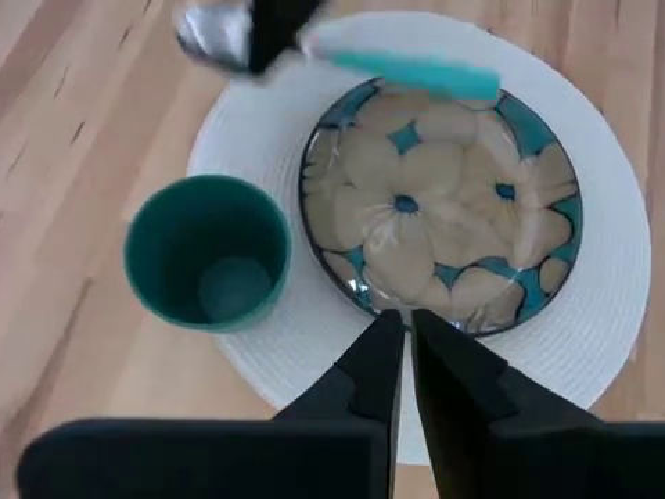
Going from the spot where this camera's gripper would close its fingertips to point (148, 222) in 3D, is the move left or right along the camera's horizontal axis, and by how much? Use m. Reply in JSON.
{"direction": "left", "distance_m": 0.108}

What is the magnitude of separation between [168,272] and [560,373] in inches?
10.81

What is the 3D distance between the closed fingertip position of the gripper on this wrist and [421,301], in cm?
20.8

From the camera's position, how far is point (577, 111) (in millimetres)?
381

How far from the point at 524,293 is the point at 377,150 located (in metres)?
0.153

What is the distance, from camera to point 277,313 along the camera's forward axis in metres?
0.315

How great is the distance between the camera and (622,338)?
32.4 cm

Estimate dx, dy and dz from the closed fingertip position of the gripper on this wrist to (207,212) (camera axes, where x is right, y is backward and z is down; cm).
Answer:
(-8.9, -15.1, -4.1)

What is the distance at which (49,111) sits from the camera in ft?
1.154

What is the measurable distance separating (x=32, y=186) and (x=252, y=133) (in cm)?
15.9

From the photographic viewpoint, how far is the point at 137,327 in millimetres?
309

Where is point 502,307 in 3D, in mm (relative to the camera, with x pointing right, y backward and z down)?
(120, -307, 40)

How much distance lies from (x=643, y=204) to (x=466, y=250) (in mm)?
172

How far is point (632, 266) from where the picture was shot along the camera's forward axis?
341 millimetres

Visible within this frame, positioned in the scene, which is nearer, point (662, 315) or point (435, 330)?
point (435, 330)

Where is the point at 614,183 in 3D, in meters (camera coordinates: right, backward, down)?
(0.240, -0.362, -0.056)

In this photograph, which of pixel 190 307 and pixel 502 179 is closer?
pixel 190 307

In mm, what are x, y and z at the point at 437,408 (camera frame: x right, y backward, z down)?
(19, -80, 29)

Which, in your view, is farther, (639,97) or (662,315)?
(639,97)

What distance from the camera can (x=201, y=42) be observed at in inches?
9.50

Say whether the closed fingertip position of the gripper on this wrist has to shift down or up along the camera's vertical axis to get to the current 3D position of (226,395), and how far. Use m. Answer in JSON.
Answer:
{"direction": "down", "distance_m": 0.076}

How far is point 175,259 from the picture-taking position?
0.871 ft

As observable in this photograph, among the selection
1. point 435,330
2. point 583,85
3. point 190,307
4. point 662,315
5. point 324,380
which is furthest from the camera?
point 583,85

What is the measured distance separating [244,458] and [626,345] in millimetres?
374

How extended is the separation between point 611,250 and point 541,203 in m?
0.073

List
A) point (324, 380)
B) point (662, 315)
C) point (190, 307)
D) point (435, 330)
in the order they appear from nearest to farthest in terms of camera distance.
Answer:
point (324, 380), point (435, 330), point (190, 307), point (662, 315)

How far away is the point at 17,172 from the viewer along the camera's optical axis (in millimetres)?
336
